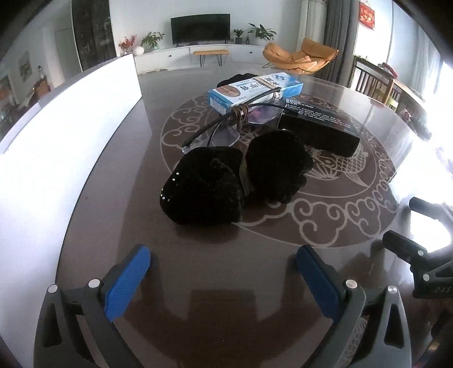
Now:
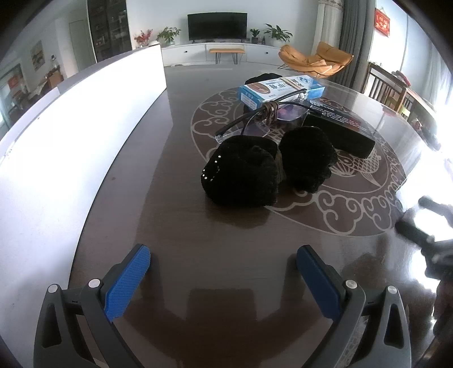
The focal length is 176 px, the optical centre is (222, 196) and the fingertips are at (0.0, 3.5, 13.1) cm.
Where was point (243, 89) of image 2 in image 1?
[211, 94]
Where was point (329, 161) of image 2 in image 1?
[302, 168]
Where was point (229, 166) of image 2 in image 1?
[187, 184]
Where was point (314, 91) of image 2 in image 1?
[291, 88]
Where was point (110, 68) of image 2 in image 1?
[87, 80]
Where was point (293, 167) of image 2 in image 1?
[260, 177]
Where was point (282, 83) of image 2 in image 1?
[255, 84]
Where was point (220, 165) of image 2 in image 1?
[179, 183]
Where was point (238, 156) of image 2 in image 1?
[196, 172]
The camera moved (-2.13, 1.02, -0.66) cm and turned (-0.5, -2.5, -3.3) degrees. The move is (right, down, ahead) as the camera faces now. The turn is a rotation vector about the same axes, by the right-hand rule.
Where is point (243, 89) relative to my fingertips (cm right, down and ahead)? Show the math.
In image 1: (211, 94)
Lens distortion: too large to triangulate
Depth ≈ 18.7 cm
Right of the camera ≈ 2.6 cm
Down from the camera ≈ -13.1 cm
From the fingertips = (right, down, depth) − fingertips = (2.6, -13.1, 18.7) − (0.0, 3.5, 13.1) = (2.6, -16.6, 5.6) cm
Between the fingers? no
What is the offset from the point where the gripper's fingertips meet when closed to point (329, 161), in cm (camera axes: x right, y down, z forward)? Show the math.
In image 1: (302, 168)
Lens distortion: too large to triangulate
Depth ≈ 12.2 cm
Right of the camera ≈ 8.7 cm
Down from the camera ≈ -2.8 cm
From the fingertips = (right, down, depth) − fingertips = (8.7, -2.8, 12.2) − (0.0, 3.5, 13.1) = (8.7, -6.3, -0.9) cm
Between the fingers? no
